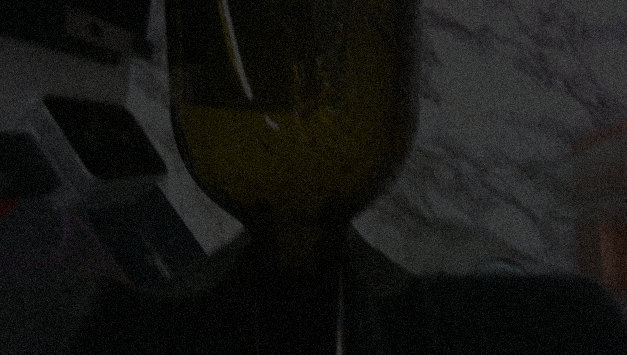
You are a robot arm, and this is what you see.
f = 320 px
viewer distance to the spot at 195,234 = 0.475 m.
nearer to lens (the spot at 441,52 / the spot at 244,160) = The spot at 244,160.
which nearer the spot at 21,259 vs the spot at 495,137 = The spot at 495,137.
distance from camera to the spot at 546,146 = 0.380 m.
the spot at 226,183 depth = 0.096 m.
